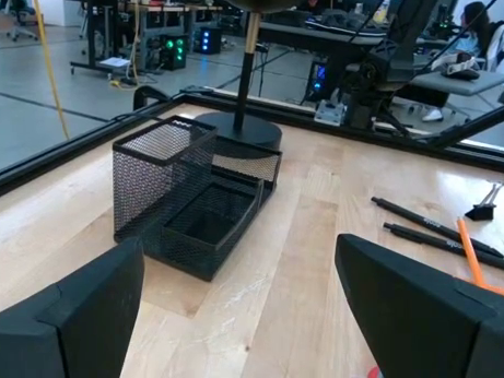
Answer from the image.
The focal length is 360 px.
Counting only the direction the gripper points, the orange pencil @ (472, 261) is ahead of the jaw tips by 21.0 centimeters.
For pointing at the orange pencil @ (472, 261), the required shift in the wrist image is down.
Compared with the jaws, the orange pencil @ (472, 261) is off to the right.
